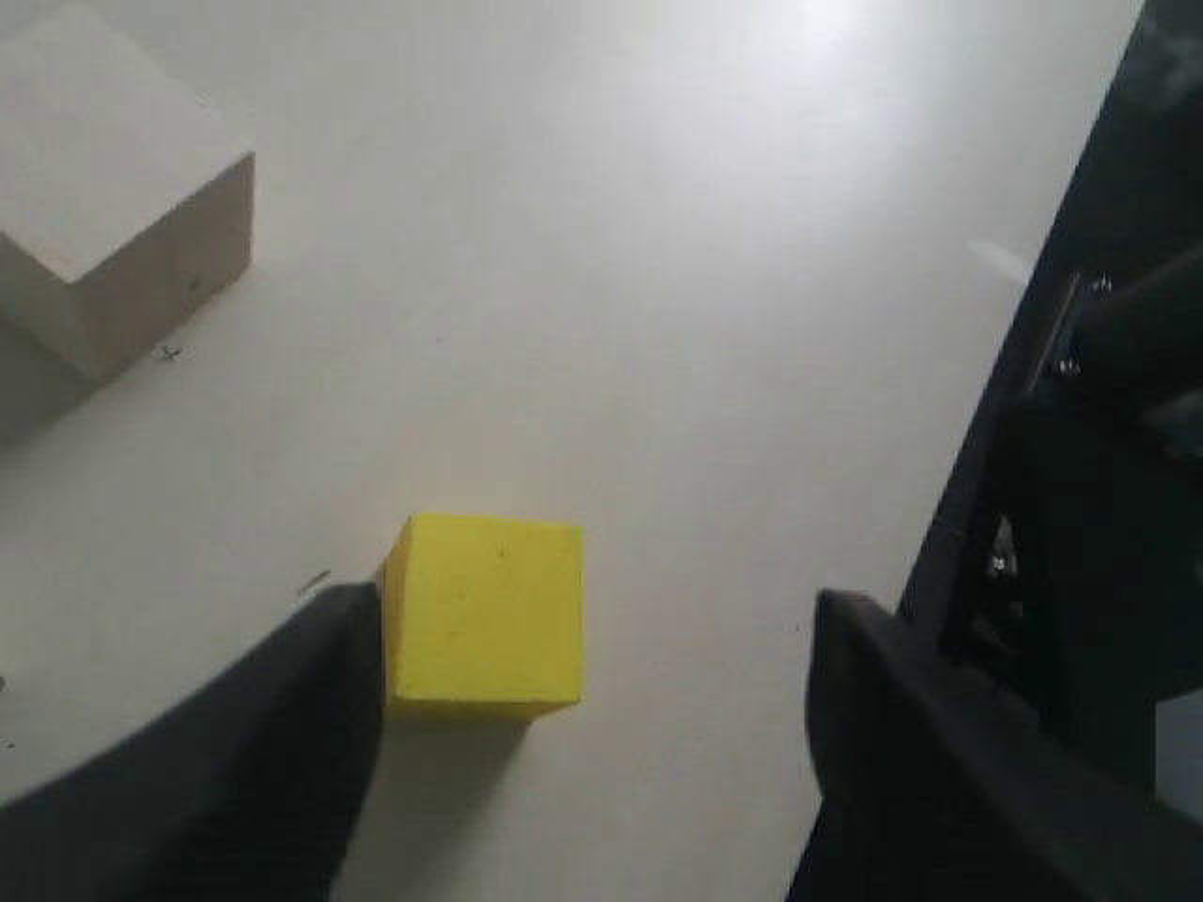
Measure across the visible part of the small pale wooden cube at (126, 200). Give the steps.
Real span ≈ 11.6 cm
Edges: (126, 38), (126, 365)
Apparent span = 365 − 38 = 327 px
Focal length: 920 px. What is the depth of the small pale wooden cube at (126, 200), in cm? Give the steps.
Depth = focal length × real span ÷ apparent span = 920 × 11.6 ÷ 327 = 32.6 cm
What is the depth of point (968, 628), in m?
0.484
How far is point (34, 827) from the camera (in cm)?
6.5
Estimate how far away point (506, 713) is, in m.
0.319
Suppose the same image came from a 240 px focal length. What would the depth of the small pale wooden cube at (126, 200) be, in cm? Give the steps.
Depth = focal length × real span ÷ apparent span = 240 × 11.6 ÷ 327 = 8.5 cm
